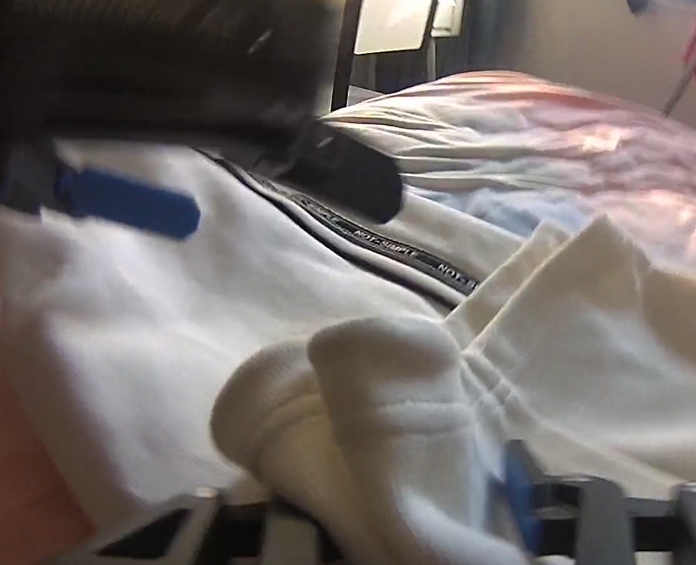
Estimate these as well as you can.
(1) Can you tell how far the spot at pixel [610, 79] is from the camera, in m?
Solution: 1.60 m
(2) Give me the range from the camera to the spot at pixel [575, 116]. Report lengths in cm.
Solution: 60 cm
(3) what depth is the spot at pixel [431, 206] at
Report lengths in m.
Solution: 0.37 m
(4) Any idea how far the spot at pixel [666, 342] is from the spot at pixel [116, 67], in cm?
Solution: 26 cm
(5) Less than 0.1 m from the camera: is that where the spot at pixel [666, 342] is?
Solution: Nope
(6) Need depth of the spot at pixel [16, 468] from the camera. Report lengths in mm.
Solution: 200 mm
